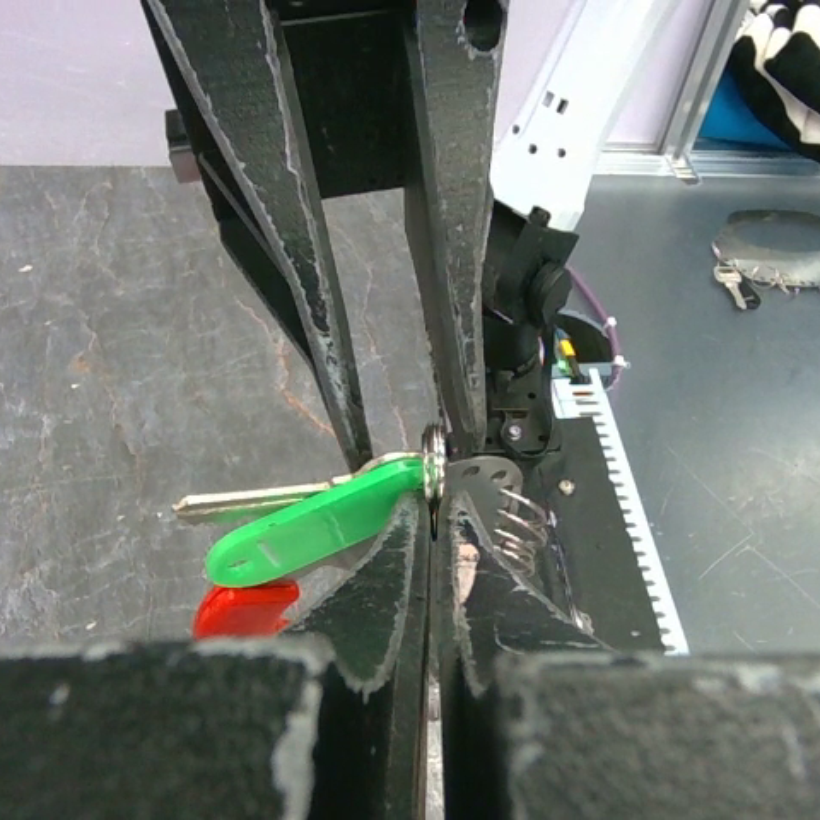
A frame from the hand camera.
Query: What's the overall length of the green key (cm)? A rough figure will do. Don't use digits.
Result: five centimetres
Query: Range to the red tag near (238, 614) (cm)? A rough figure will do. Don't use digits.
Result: sixteen centimetres
